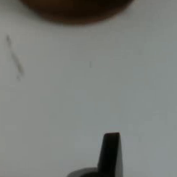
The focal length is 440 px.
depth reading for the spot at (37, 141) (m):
0.379
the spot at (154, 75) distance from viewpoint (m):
0.401
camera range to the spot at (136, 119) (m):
0.385
